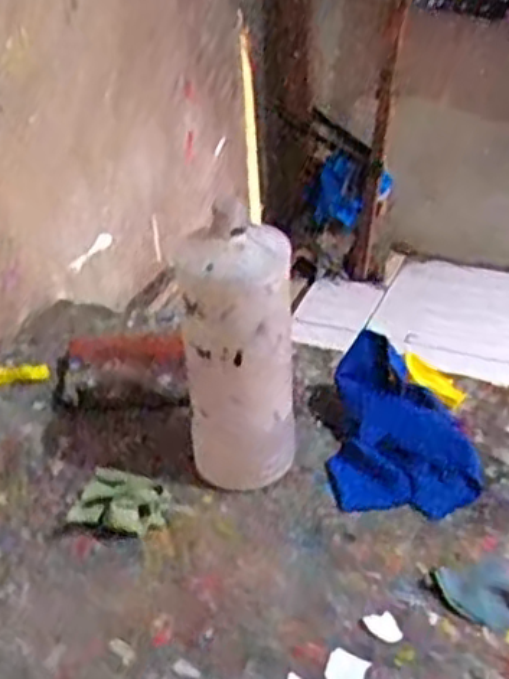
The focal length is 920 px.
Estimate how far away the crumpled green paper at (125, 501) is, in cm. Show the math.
Opposite edges: (78, 494), (169, 511)
Physical span ~ 7.1 cm
Apparent span = sqrt((169 - 78)**2 + (511 - 494)**2) = 93 px
Distance = focal length * physical span / apparent span = 920 * 7.1 / 93 = 70.2 cm
